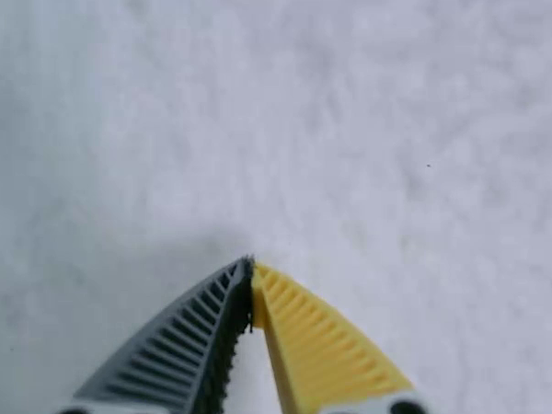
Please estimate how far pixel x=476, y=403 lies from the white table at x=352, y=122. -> 3.7 in
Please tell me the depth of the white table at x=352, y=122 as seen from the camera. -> 5.4 in
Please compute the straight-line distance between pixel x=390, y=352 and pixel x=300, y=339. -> 1.8 in
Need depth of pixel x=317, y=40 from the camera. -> 5.4 in
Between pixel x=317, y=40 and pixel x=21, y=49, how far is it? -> 3.9 in
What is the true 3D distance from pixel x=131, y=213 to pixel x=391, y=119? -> 3.5 in
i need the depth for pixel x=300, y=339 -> 3.9 in
